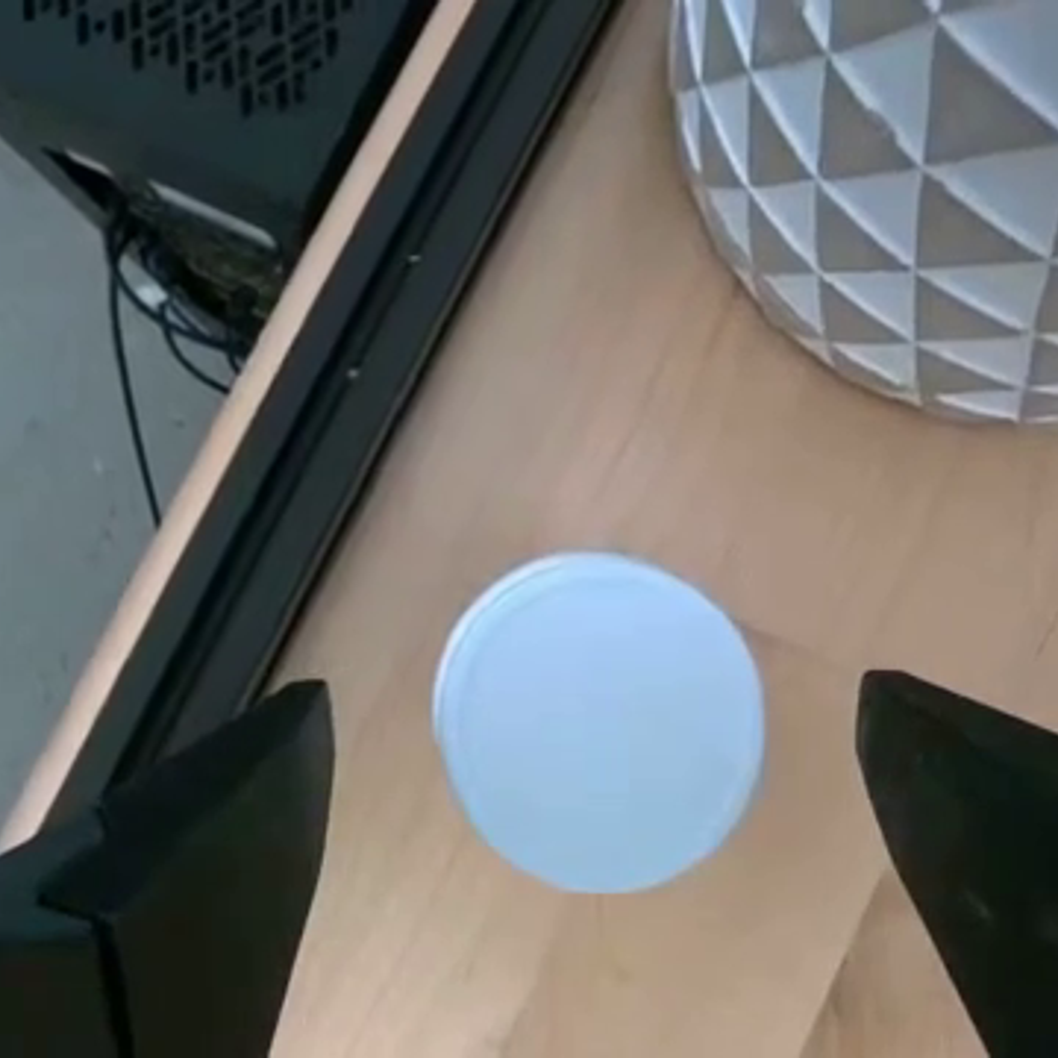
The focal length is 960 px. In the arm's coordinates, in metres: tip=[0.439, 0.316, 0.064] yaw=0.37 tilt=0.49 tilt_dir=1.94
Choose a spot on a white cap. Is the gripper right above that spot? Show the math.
White cap: at (595, 680)
Spot straight below the gripper: (589, 705)
Gap right in the image ≈ 0.000 m
Gap up in the image ≈ 0.002 m
Image right, in the arm's axes = (cos(yaw), sin(yaw)) = (cos(0.37), sin(0.37)) = (0.932, 0.362)
Image up, in the arm's axes = (-sin(yaw), cos(yaw)) = (-0.362, 0.932)
Move = gap right * image right + gap up * image up = 0.000 * (0.932, 0.362) + 0.002 * (-0.362, 0.932) = (-0.001, 0.002) m
New position = tip + move = (0.439, 0.316) + (-0.001, 0.002) = (0.438, 0.318) m
Distance to move = sqrt((-0.001)^2 + 0.002^2) = 0.002 m
Lined up (within 0.02 m)? 0.002 < 0.02, so yes
